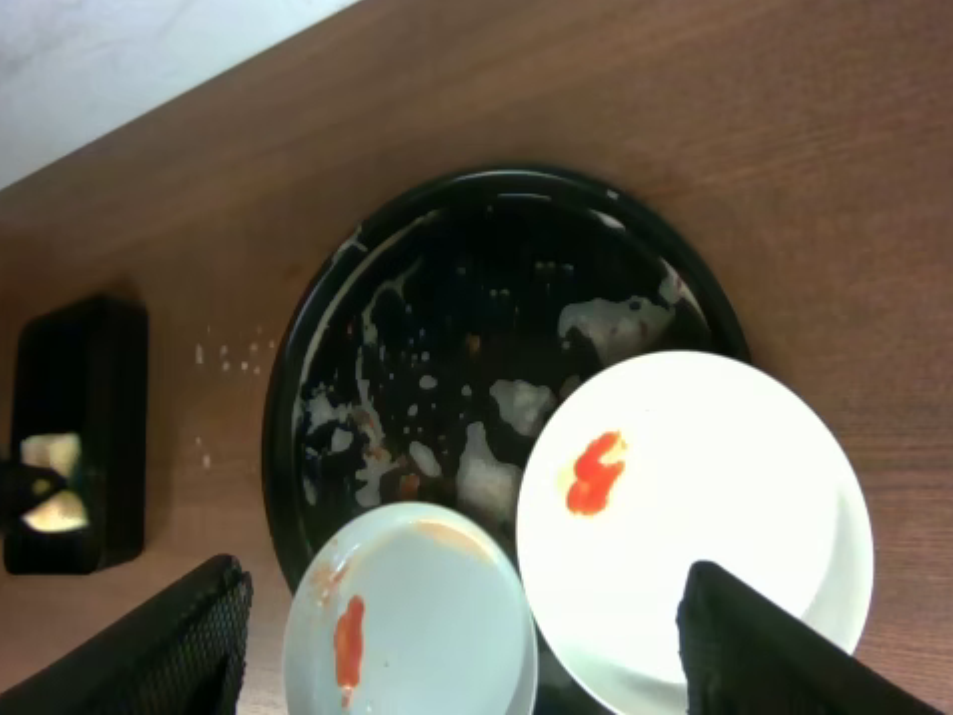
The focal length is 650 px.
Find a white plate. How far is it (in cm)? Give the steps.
Position in the image: (734, 496)
Edges: (524, 581), (850, 466)
Span in the image = √((850 - 524)² + (581 - 466)²) = 346 px
True span ≈ 18.1 cm
Distance = focal length × true span / span in the image = 650 × 18.1 / 346 = 34.0 cm
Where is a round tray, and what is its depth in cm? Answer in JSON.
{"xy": [512, 278], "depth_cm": 43.6}
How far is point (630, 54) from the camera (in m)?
0.418
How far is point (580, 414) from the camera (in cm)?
38.2
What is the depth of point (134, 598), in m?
0.608
